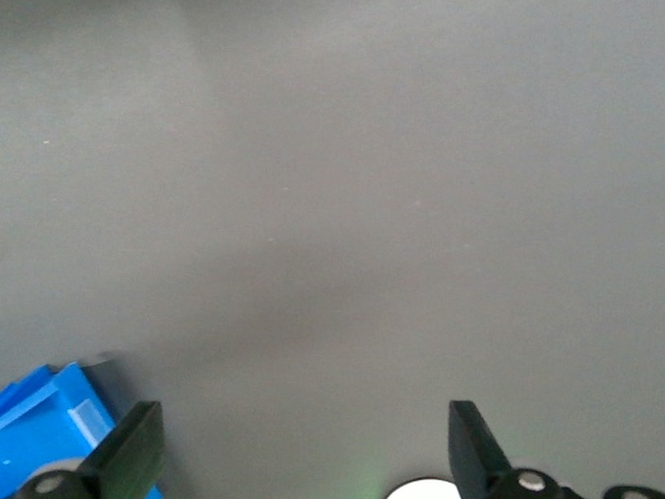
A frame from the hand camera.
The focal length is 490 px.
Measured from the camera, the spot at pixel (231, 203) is 60.5 centimetres away.
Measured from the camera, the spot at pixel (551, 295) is 65.5 centimetres away.
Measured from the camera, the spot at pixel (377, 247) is 62.8 centimetres away.
